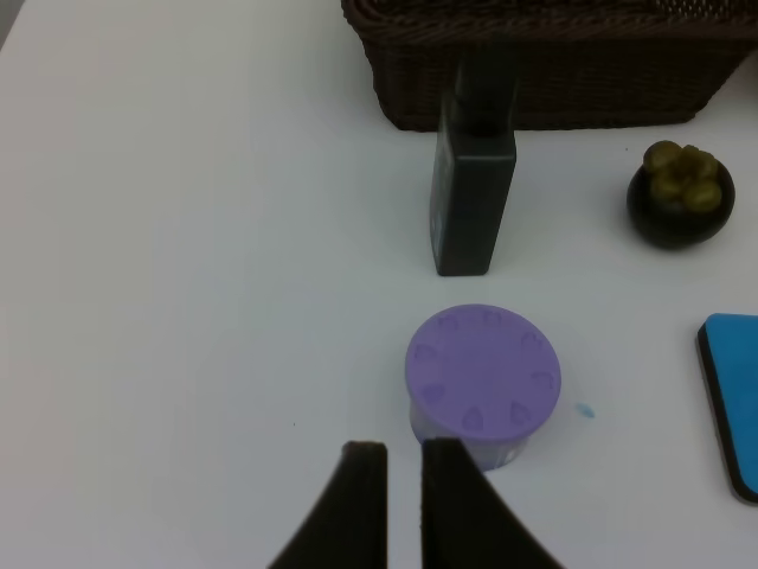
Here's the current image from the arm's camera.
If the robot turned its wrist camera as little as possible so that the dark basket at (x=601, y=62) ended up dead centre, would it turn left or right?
right

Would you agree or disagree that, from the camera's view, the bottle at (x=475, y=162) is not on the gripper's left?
agree

